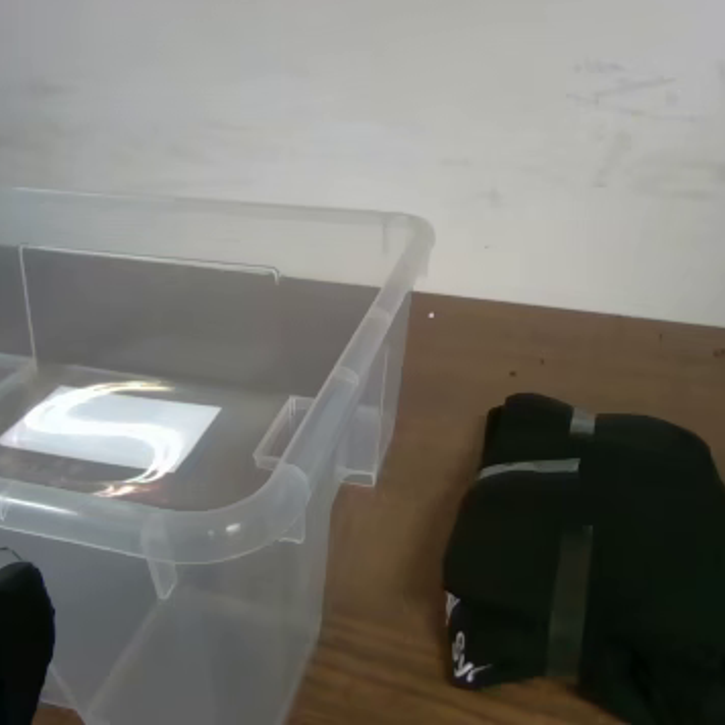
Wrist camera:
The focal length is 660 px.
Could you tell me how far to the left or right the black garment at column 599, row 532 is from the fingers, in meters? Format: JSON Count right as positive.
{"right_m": 0.099}
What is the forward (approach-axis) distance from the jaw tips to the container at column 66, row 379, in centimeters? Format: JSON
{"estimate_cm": 35.4}
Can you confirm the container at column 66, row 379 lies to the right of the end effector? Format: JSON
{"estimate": false}
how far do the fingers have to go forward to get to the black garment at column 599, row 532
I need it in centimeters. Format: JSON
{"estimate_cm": 15.4}
